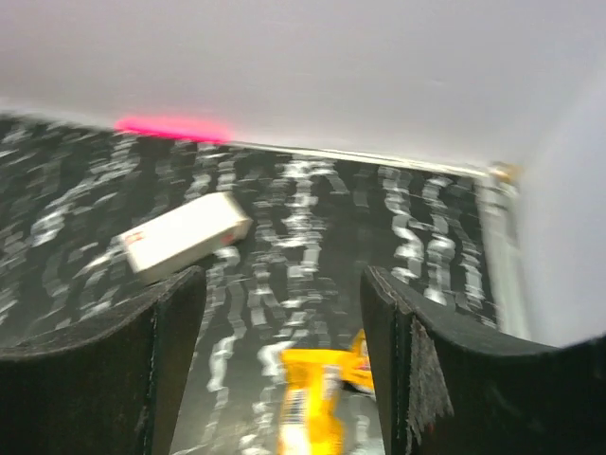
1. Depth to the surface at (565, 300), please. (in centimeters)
Looks like 37.6 centimeters.
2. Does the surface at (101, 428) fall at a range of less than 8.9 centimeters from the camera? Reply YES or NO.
YES
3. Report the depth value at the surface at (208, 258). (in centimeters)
I'd say 42.9 centimeters.
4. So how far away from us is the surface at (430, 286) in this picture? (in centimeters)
Roughly 42.1 centimeters from the viewpoint.
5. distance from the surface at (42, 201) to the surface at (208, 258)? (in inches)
Looks like 9.2 inches.
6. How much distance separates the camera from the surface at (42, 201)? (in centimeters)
The depth is 46.4 centimeters.
